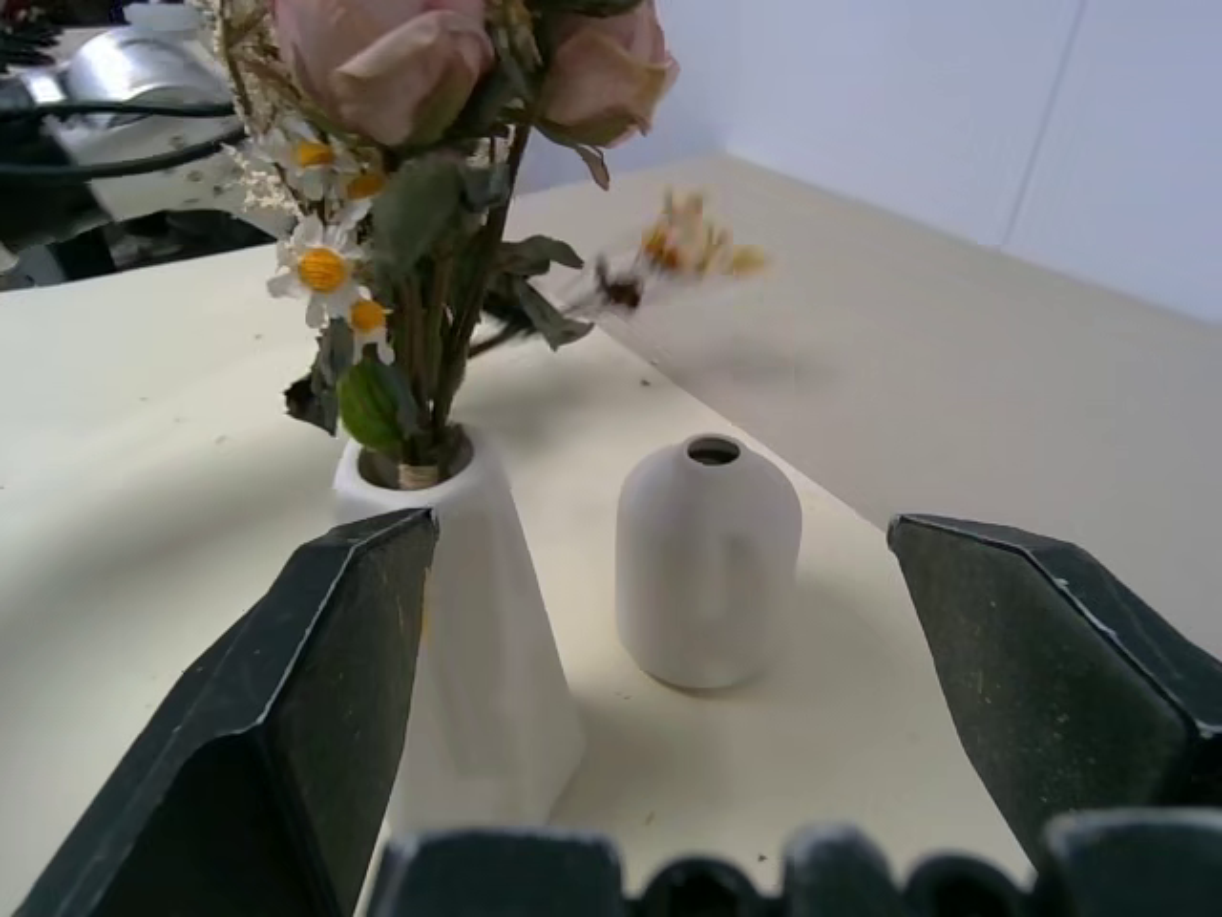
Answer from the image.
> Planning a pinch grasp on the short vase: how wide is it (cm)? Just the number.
6.7
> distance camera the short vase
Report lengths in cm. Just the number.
26.4
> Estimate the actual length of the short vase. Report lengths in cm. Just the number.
10.1
